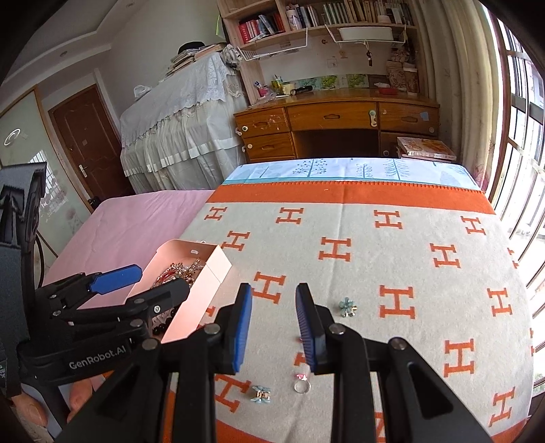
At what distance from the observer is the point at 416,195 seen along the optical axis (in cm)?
32.9

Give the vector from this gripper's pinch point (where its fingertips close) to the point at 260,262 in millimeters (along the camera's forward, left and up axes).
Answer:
(188, 22, -6)

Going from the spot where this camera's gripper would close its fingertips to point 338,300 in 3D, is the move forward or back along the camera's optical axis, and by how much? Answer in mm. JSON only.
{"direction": "forward", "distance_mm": 110}

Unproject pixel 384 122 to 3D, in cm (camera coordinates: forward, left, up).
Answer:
(83.8, -56.7, 57.3)

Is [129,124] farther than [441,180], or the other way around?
[129,124]

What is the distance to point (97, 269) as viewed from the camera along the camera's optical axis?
684mm

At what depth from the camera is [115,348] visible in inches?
2.69

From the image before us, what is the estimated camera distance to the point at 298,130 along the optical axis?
1080mm

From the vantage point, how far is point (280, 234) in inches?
13.75

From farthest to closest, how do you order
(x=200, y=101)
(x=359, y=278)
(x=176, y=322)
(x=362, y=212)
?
1. (x=200, y=101)
2. (x=362, y=212)
3. (x=359, y=278)
4. (x=176, y=322)

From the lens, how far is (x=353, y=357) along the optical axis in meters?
0.060

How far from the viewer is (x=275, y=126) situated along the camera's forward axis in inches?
43.37

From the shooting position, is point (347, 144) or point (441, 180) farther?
point (347, 144)

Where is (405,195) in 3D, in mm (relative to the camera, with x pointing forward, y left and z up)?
(337, -253, 76)

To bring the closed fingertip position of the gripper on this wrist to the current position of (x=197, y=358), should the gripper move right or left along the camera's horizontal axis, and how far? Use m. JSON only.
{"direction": "left", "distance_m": 0.028}

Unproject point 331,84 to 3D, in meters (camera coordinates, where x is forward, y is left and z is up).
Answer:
(1.204, -0.427, 1.111)

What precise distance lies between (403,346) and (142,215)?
107.7cm

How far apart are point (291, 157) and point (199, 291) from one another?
1135 mm

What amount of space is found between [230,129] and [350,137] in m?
0.783

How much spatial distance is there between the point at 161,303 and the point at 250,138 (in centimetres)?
128.7

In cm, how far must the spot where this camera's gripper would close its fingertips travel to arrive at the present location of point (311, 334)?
5.5

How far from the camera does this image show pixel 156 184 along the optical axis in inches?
66.29

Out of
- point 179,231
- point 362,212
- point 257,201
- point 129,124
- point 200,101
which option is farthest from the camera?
point 129,124

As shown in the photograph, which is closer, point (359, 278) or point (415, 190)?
point (359, 278)

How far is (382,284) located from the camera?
235 mm

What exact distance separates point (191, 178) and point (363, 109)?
4.266 feet

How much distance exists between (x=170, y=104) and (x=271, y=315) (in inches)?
66.28
